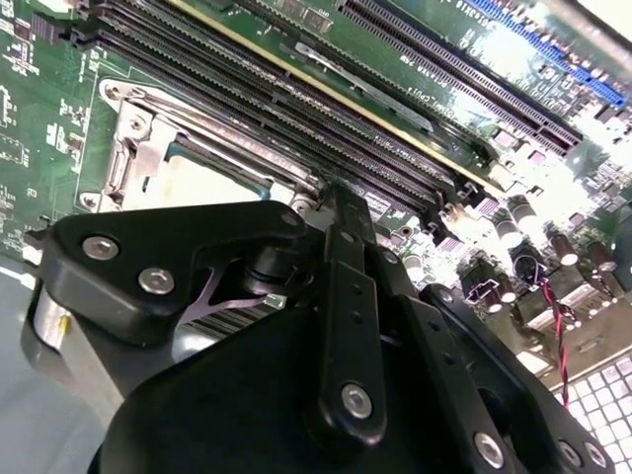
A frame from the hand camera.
> For the spot at pixel <393, 177> and the spot at pixel <170, 231>, whose distance to the camera is larger?
the spot at pixel <393, 177>
> For the spot at pixel <143, 314> and the spot at pixel <159, 118>, whose distance to the camera is larger?
the spot at pixel <159, 118>
> For the spot at pixel <397, 62> and the spot at pixel <393, 234>, whose distance to the camera is larger?
the spot at pixel <393, 234>
